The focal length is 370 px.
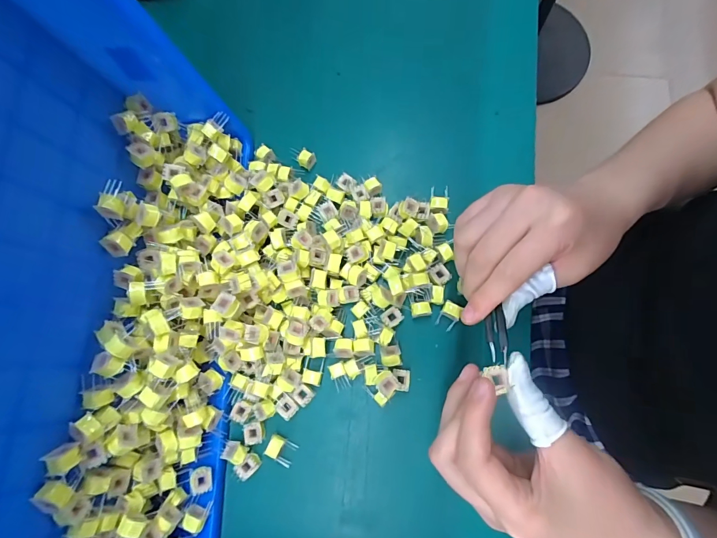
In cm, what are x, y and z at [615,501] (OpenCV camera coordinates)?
(14.5, 13.2, 20.7)

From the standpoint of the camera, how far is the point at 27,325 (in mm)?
208

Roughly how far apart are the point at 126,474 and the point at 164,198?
206 mm

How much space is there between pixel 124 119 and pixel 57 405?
19.7 centimetres

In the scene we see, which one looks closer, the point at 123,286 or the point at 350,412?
the point at 123,286

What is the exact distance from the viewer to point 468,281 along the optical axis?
248mm

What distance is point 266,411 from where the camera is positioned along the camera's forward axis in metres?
0.290

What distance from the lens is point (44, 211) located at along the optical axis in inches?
8.82

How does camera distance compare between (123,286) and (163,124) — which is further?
(163,124)

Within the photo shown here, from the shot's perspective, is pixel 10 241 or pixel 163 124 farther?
pixel 163 124

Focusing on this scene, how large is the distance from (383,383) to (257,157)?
23.3 centimetres

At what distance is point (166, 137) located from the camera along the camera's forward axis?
0.301m

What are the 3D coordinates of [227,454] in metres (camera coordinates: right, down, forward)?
(-0.102, 0.144, 0.285)

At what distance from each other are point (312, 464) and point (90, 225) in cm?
24.1

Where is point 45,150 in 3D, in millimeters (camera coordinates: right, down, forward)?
(-192, -73, 225)

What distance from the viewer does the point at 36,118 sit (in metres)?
0.222

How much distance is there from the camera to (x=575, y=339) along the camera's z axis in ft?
1.168

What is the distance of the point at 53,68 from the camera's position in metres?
0.235

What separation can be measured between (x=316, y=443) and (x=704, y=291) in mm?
335

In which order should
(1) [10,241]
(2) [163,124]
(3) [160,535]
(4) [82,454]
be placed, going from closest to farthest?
(1) [10,241] → (4) [82,454] → (3) [160,535] → (2) [163,124]

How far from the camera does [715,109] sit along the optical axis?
1.012 ft

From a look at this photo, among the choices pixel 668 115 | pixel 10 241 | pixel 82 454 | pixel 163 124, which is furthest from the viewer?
pixel 668 115

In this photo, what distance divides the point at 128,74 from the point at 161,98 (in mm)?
27
